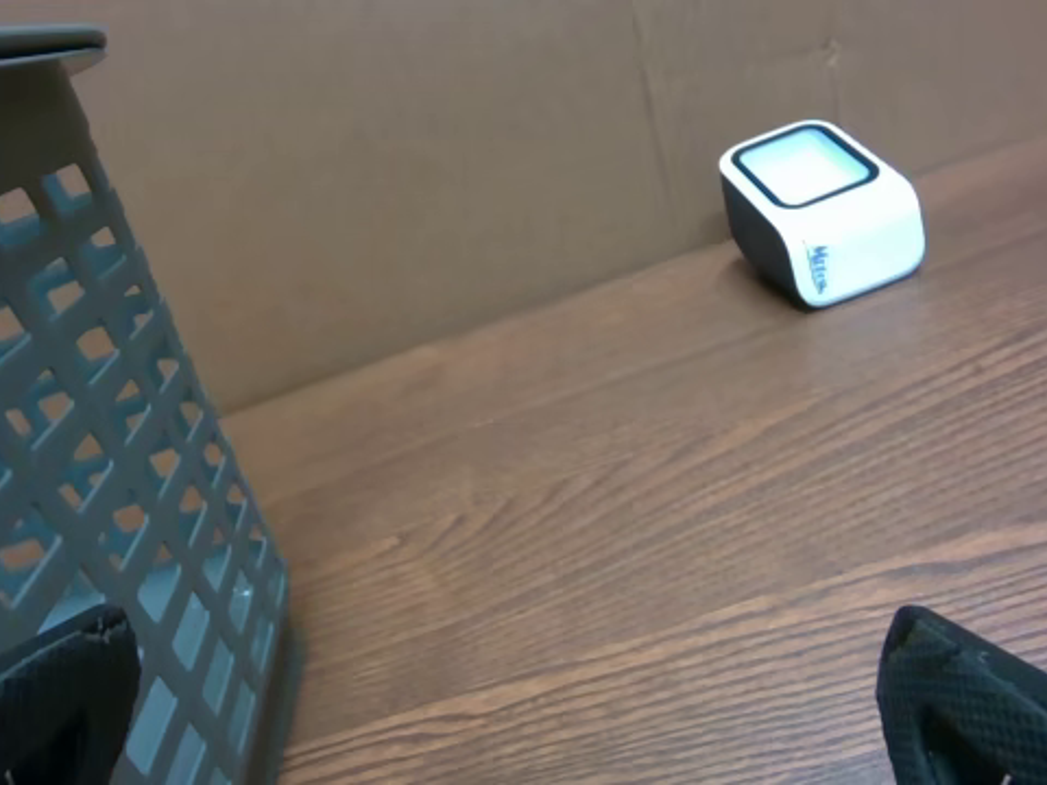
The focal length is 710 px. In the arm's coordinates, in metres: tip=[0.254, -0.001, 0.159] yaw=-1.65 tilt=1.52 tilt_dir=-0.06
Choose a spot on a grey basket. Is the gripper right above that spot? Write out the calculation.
Grey basket: pixel (20, 482)
Where the gripper would land: below the picture
Offset right in the picture ≈ -0.122 m
Offset up in the picture ≈ 0.076 m
Picture right, in the arm's axes = (cos(yaw), sin(yaw)) = (cos(-1.65), sin(-1.65)) = (-0.079, -0.997)
Picture up, in the arm's axes = (-sin(yaw), cos(yaw)) = (0.997, -0.079)
Move = offset right × picture right + offset up × picture up = -0.122 × (-0.079, -0.997) + 0.076 × (0.997, -0.079) = (0.085, 0.116) m
Target = tip + move = (0.254, -0.001) + (0.085, 0.116) = (0.339, 0.115) m
Distance to move = √(0.085² + 0.116²) = 0.144 m
Lined up (within 0.02 m)? 0.144 ≥ 0.02, so no
